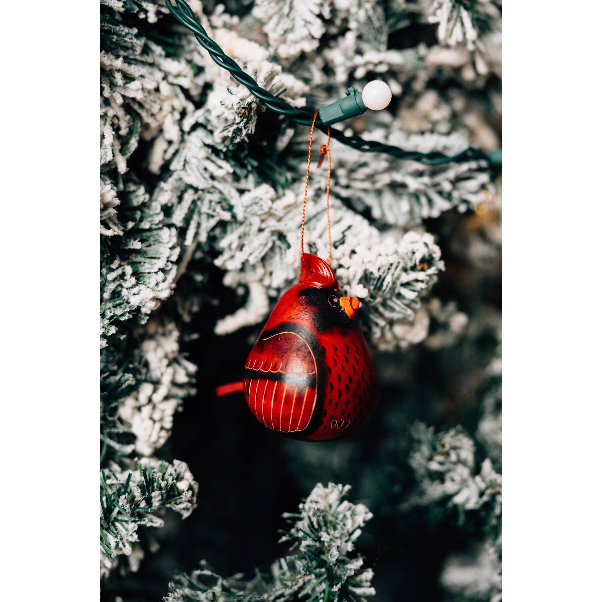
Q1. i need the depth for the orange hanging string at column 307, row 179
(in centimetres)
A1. It's 25.9 centimetres away.

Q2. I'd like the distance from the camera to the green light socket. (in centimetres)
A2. 25.7 centimetres or so.

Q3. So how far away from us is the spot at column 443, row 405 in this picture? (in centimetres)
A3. I'd estimate 32.9 centimetres.

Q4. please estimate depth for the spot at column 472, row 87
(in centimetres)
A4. Depth: 32.4 centimetres.

